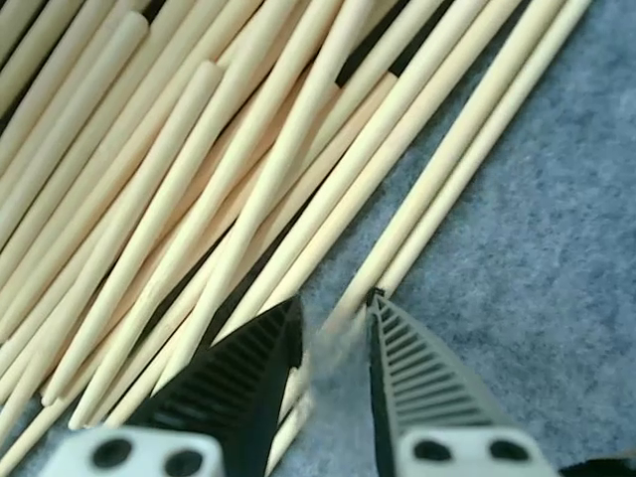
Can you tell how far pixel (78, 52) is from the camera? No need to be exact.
11 centimetres.
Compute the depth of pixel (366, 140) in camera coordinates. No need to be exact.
11 centimetres.
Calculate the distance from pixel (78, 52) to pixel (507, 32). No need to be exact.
10 centimetres.
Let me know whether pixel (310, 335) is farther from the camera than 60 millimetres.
Yes.
